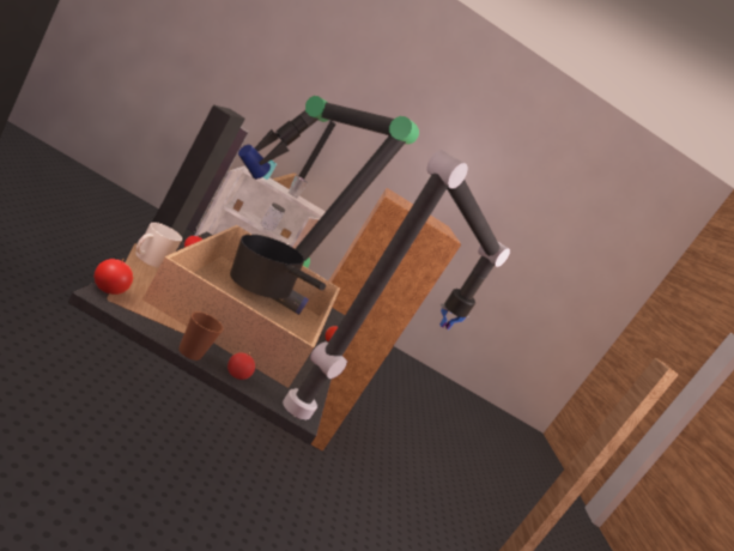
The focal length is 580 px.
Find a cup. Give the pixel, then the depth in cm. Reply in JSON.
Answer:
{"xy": [199, 335], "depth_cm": 121.3}

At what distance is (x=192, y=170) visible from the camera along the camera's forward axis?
2582 mm

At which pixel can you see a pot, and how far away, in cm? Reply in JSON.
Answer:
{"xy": [267, 271], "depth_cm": 164.3}

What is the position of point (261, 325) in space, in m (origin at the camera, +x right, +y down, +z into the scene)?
(-0.245, 0.116, 1.343)

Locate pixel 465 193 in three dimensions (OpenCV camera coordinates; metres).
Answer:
(0.204, -0.170, 1.217)

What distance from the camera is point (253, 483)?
2276mm

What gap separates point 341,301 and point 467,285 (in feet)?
3.730

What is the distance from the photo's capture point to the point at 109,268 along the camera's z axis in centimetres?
124.7

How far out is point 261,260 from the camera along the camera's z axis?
1.633m

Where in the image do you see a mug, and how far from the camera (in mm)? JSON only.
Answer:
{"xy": [157, 244], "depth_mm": 1530}

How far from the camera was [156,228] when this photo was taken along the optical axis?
1.590m

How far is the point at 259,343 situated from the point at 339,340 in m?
0.225

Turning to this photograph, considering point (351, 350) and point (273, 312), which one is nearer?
point (273, 312)

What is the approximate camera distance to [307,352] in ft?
4.431

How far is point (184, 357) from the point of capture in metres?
1.229

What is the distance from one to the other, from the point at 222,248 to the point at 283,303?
0.889 feet

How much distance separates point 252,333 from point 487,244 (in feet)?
1.991

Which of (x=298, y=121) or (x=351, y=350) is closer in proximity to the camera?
(x=298, y=121)

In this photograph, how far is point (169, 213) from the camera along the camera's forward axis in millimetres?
2628
